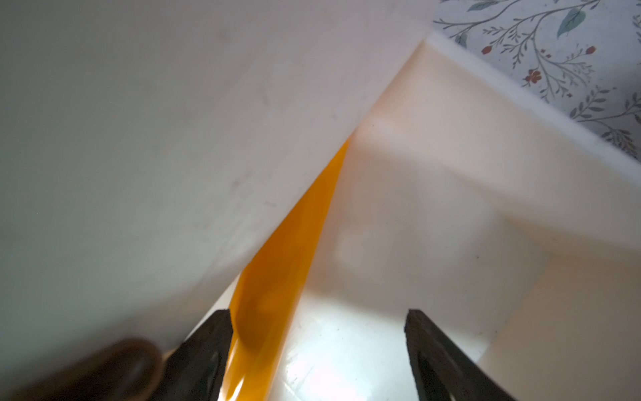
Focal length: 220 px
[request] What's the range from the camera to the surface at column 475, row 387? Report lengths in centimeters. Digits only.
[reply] 6.0
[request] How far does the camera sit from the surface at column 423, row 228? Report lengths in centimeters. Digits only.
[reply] 13.4
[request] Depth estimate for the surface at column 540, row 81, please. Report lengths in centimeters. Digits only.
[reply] 20.9
